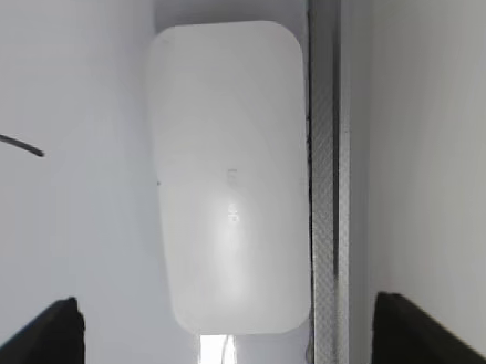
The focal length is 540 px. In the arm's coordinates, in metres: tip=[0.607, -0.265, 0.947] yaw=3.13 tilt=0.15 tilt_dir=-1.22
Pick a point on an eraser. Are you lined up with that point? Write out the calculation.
Eraser: pixel (230, 178)
Spot straight below the gripper: (234, 203)
Offset right in the image ≈ -0.002 m
Offset up in the image ≈ 0.011 m
Image right, in the arm's axes = (cos(yaw), sin(yaw)) = (cos(3.13), sin(3.13)) = (-1.000, 0.012)
Image up, in the arm's axes = (-sin(yaw), cos(yaw)) = (-0.012, -1.000)
Move = offset right × image right + offset up × image up = -0.002 × (-1.000, 0.012) + 0.011 × (-0.012, -1.000) = (0.002, -0.011) m
Target = tip + move = (0.607, -0.265) + (0.002, -0.011) = (0.609, -0.276) m
Length of the move = √(0.002² + (-0.011)²) = 0.011 m
Lined up (within 0.02 m)? 0.011 < 0.02, so yes
